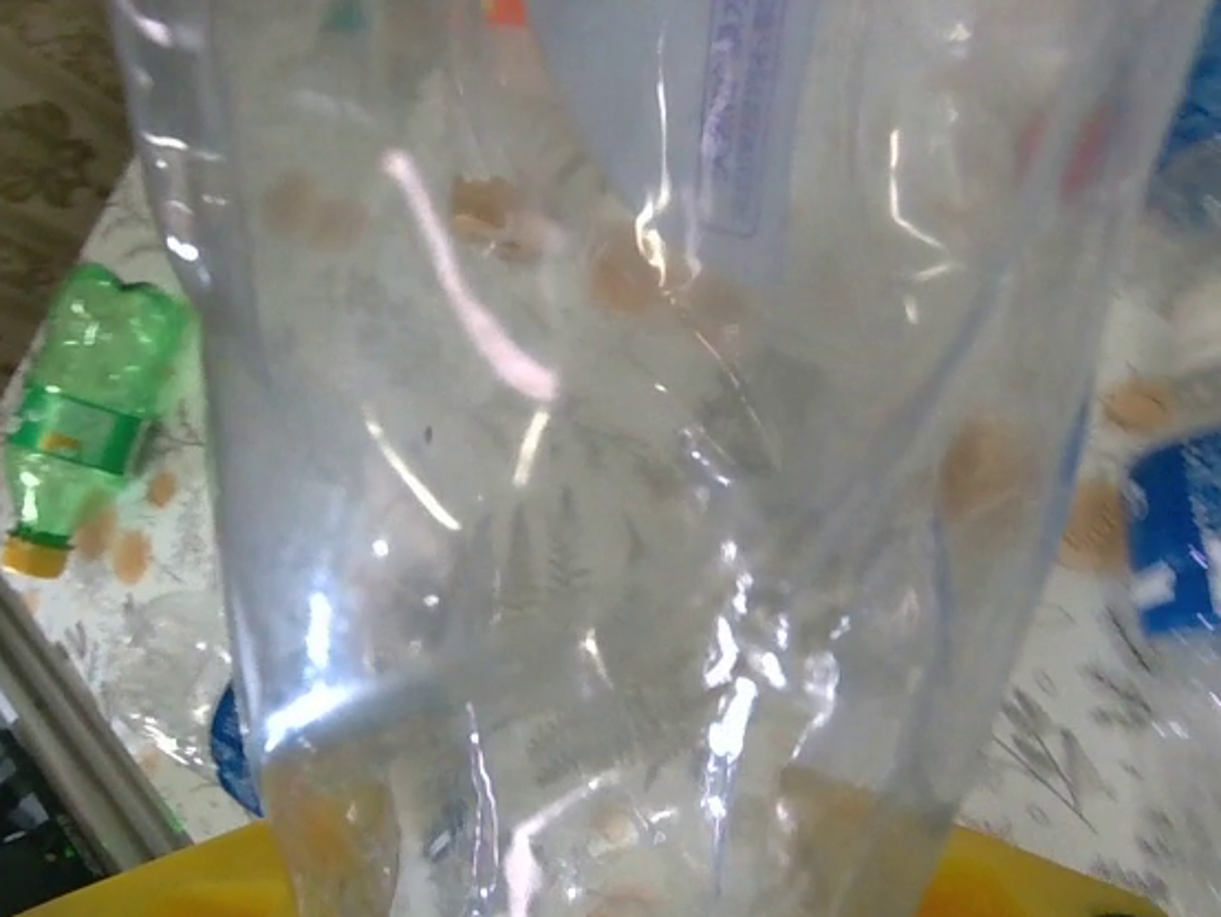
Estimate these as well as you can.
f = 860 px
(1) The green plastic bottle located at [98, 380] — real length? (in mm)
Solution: 158 mm
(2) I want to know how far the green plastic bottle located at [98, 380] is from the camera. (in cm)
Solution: 43.6 cm
